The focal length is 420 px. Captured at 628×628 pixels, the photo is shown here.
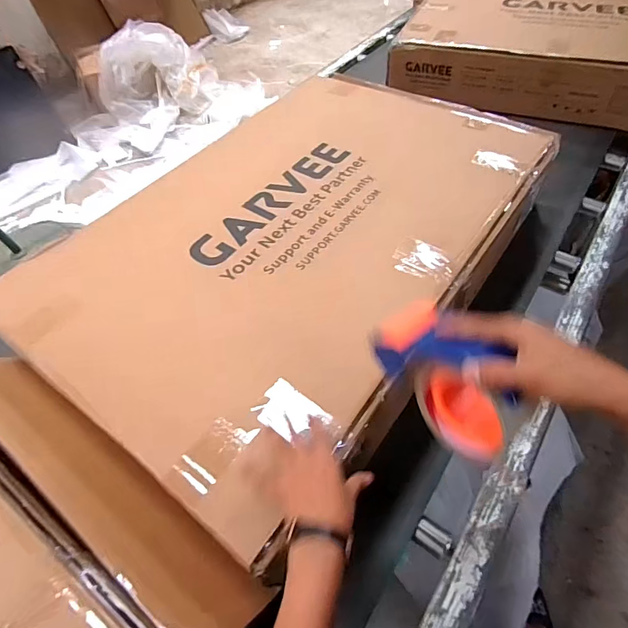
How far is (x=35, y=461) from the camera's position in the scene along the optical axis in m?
0.620

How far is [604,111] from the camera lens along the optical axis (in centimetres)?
100.1

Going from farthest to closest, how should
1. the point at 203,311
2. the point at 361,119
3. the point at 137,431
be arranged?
the point at 361,119 → the point at 203,311 → the point at 137,431

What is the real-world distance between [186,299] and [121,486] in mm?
270

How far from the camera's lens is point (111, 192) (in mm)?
2285

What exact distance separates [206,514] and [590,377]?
401 mm

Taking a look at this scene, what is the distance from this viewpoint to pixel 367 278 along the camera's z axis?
64.2cm

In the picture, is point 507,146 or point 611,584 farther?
point 611,584

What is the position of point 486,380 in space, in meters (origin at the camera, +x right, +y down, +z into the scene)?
(0.131, 0.049, 0.312)

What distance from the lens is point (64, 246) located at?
0.758 m

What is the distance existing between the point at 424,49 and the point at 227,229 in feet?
2.689

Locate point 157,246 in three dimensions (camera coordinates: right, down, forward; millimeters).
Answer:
(-256, -117, 728)

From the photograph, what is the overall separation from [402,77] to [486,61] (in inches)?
9.42

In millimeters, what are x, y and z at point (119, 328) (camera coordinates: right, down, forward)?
(-270, 16, 632)

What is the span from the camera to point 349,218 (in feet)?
2.366

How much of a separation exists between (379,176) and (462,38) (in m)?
0.782

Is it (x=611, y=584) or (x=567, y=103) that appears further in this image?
(x=611, y=584)

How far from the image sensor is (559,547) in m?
1.259

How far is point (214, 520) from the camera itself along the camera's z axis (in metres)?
0.479

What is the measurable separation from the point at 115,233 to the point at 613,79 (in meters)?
1.187

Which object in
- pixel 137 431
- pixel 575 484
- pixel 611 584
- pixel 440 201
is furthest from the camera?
pixel 575 484

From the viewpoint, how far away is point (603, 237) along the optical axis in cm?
84.7

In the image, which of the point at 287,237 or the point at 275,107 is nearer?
the point at 287,237
